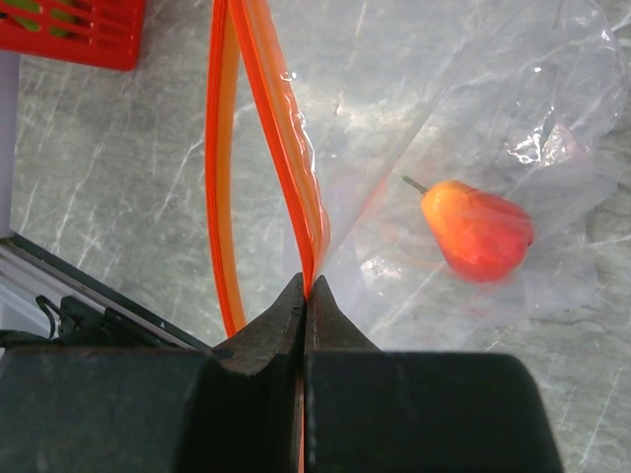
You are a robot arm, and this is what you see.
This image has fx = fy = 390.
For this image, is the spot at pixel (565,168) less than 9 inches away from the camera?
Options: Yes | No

No

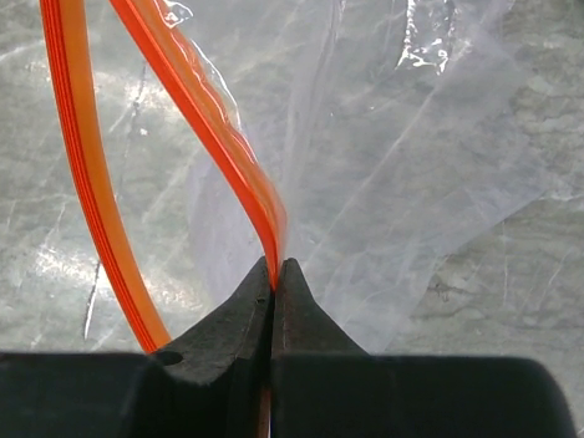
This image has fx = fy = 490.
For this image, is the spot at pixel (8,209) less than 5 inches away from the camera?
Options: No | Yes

No

